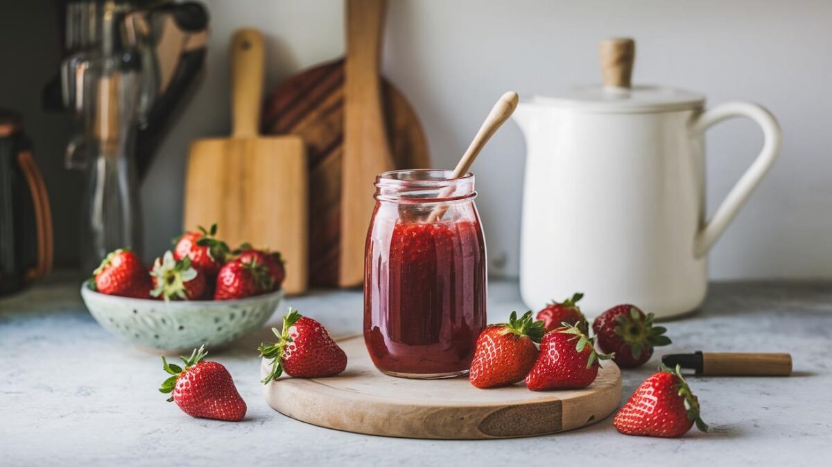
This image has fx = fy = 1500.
depth of the glass jar @ 423,275 (centimetres): 87.2
the glass jar @ 423,275 actual length (centimetres): 12.1
the teapot lid @ 624,88 end-to-end length (centimetres): 12.1
the white ceramic teapot @ 625,191 est. width (centimetres): 16.4
width of the glass jar @ 423,275 (centimetres): 7.0
